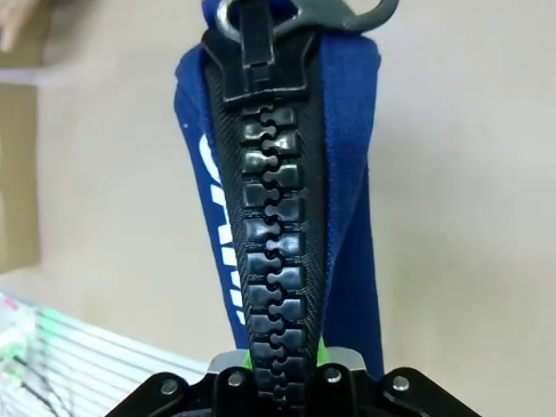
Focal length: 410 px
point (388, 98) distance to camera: 14.3 inches
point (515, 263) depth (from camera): 13.4 inches
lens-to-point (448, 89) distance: 13.6 inches
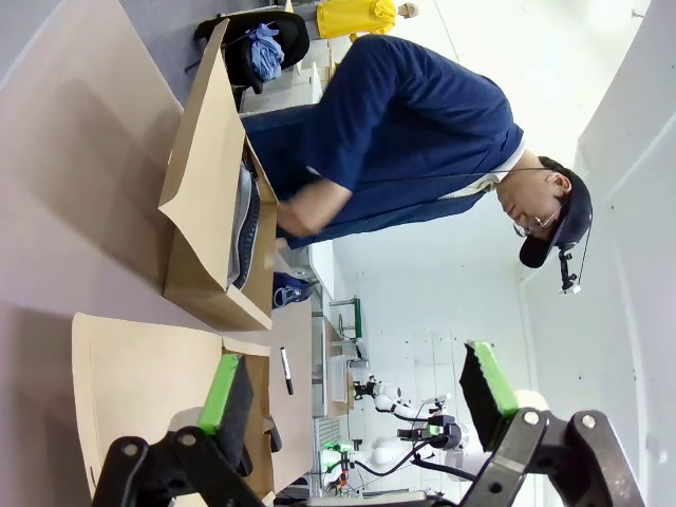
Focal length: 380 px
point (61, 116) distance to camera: 10.3 inches
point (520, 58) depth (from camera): 99.3 inches
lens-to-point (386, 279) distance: 162.3 inches
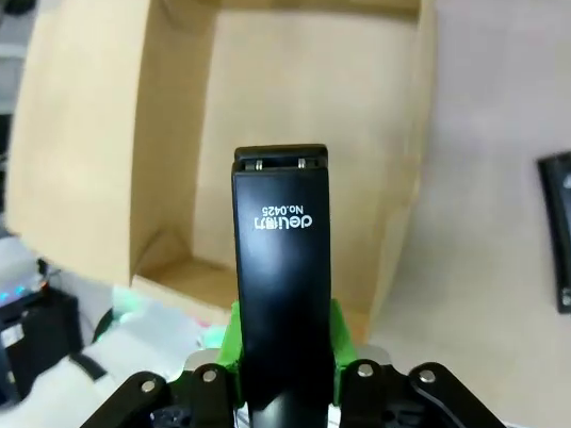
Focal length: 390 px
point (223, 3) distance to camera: 11.2 inches
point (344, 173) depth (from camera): 11.3 inches
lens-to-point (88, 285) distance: 72.2 inches
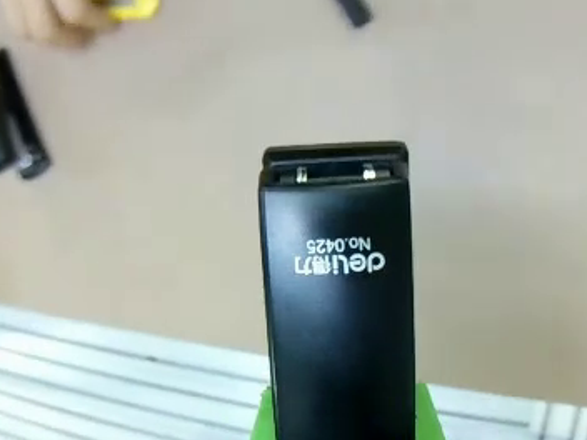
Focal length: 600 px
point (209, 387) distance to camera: 24.1 inches
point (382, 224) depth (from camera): 4.2 inches
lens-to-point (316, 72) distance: 16.2 inches
